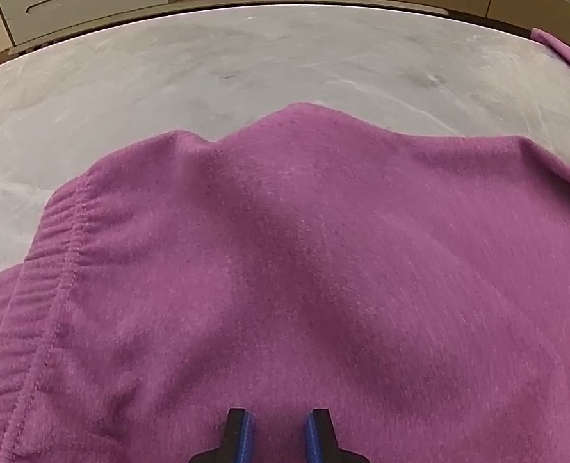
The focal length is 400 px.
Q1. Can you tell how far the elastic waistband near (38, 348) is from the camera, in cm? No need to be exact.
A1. 11 centimetres, roughly.

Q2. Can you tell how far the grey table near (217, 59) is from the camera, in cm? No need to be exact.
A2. 25 centimetres, roughly.

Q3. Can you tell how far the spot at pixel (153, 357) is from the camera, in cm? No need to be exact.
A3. 12 centimetres, roughly.

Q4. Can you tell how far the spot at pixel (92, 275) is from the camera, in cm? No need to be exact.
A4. 13 centimetres, roughly.

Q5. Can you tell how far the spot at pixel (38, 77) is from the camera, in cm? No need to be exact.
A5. 27 centimetres, roughly.

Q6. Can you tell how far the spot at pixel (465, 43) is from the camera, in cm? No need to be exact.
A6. 29 centimetres, roughly.

